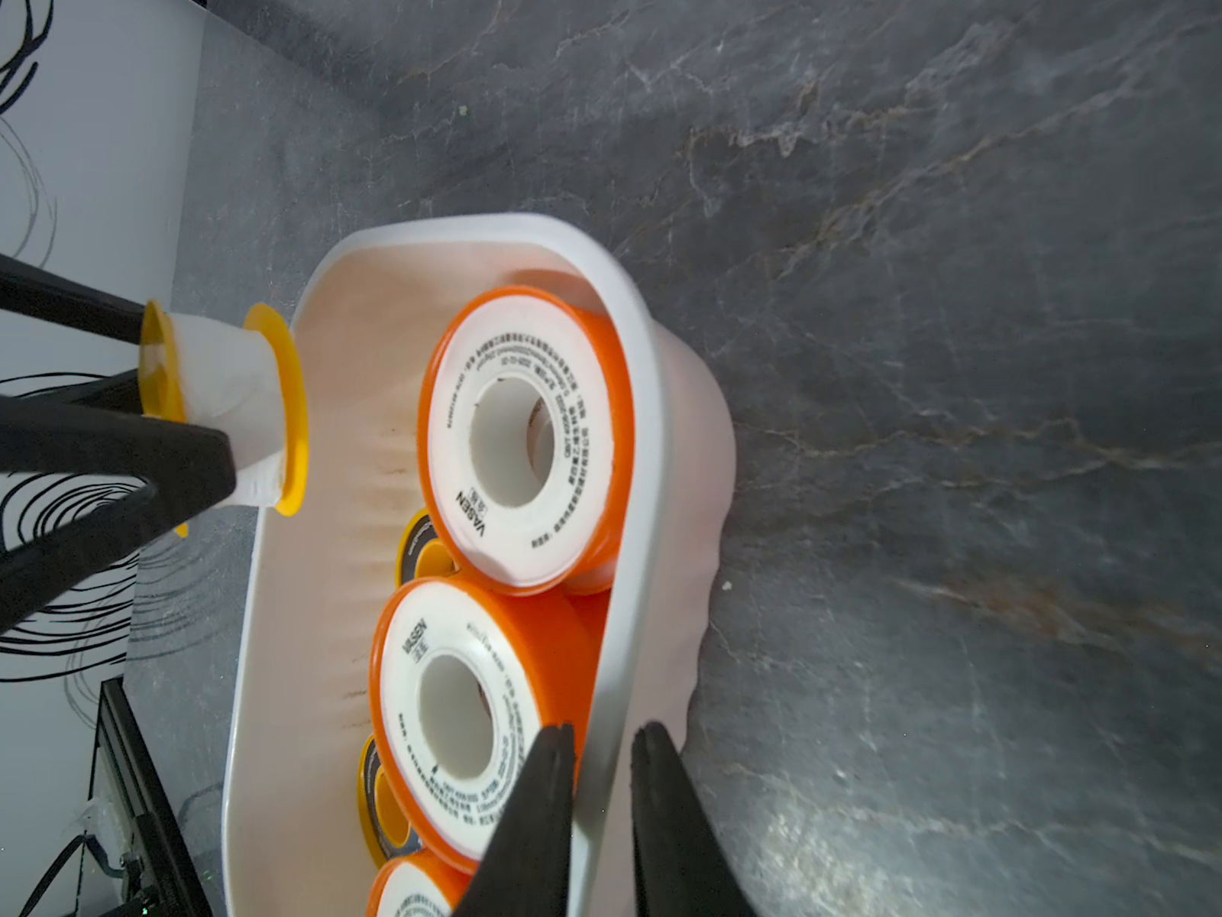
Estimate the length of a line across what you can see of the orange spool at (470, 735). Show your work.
Real span: about 7.3 cm
Endpoints: (448, 862), (496, 593)
Apparent span = sqrt((496 - 448)^2 + (862 - 593)^2) = 273 px
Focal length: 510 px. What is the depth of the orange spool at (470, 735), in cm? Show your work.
Distance from the camera = focal length * real span / apparent span = 510 * 7.3 / 273 = 13.6 cm
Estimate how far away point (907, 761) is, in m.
0.119
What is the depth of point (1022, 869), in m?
0.106
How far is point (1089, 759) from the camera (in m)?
0.101
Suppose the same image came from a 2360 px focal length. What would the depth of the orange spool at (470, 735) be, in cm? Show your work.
Distance from the camera = focal length * real span / apparent span = 2360 * 7.3 / 273 = 63.1 cm
